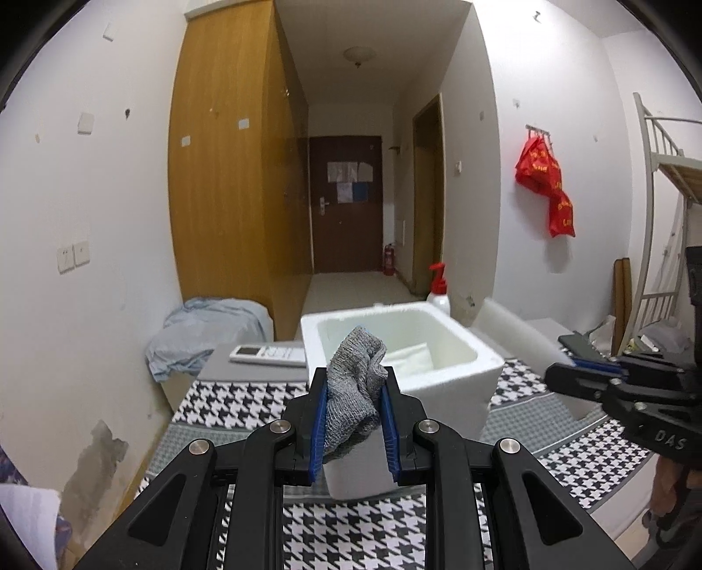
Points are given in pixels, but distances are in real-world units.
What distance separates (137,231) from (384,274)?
3340 millimetres

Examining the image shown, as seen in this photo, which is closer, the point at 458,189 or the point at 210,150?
the point at 210,150

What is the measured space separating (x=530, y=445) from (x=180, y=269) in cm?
171.9

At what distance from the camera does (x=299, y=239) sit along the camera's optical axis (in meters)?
2.602

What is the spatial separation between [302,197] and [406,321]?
9.687ft

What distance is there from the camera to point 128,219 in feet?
2.854

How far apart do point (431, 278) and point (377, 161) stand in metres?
1.912

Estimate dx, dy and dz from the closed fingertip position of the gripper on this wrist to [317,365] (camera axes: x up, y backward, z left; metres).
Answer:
(-0.019, -0.104, 0.031)

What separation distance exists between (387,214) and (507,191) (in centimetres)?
267.6

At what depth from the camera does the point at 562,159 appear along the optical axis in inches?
44.32

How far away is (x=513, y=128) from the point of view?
107.4 centimetres

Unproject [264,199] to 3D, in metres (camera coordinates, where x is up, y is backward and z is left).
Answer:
(0.563, -1.309, 0.470)

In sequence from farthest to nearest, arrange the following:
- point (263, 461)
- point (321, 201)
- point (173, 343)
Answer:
point (321, 201) → point (173, 343) → point (263, 461)

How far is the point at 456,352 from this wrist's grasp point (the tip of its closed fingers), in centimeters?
18.6

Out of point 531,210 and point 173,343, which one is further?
point 531,210

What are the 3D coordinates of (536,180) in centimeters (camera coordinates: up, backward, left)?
(67.6, -110.4, -99.6)

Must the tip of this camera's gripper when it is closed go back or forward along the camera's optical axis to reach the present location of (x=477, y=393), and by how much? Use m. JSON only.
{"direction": "forward", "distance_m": 0.091}

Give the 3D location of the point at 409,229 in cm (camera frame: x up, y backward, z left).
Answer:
(89.5, -306.2, -66.2)

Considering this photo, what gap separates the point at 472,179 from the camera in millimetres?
1492

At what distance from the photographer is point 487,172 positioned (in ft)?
4.305

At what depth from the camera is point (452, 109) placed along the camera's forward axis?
60.41 inches

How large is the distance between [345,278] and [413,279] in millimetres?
1098

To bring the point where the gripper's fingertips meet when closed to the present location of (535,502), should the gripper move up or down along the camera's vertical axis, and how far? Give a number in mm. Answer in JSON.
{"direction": "down", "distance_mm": 19}

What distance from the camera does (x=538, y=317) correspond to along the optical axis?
1500 mm

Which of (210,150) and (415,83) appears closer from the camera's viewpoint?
(210,150)

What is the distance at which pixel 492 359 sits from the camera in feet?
0.751

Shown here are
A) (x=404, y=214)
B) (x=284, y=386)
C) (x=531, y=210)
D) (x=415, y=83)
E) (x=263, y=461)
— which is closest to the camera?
(x=263, y=461)
